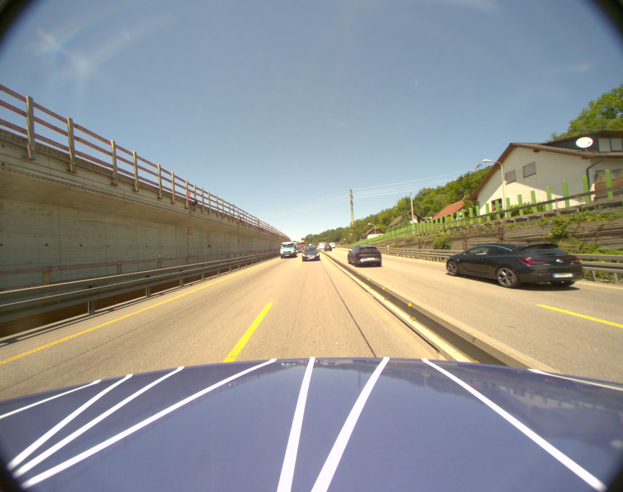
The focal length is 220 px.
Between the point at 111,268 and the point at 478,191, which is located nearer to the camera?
the point at 111,268

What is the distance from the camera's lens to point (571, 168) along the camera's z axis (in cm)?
1986

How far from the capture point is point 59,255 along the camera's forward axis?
26.3 ft

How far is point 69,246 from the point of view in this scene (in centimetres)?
837

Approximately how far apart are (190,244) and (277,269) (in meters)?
6.93

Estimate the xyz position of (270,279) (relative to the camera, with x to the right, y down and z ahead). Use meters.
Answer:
(-2.26, 1.63, 11.63)

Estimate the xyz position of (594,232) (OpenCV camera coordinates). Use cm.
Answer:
(1065, -61, 827)

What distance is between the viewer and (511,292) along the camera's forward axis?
273 inches

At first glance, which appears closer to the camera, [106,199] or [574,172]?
[106,199]

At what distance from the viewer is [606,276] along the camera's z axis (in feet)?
15.8

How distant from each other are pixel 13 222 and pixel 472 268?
15.7 metres

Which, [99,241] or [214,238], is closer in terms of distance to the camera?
[99,241]

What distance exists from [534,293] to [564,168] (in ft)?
76.5

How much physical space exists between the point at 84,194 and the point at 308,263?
47.8 ft

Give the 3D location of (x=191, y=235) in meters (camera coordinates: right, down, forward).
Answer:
(-8.14, -0.85, 14.72)

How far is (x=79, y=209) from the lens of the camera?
336 inches

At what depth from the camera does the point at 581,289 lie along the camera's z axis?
198 inches

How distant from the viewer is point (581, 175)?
62.9ft

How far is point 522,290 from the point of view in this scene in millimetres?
7075

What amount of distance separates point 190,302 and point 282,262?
16018mm

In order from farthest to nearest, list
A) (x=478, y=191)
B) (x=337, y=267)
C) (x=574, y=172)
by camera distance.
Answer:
(x=478, y=191)
(x=574, y=172)
(x=337, y=267)

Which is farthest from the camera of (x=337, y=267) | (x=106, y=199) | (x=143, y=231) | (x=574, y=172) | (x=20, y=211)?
(x=574, y=172)

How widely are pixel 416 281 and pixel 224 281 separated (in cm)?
938
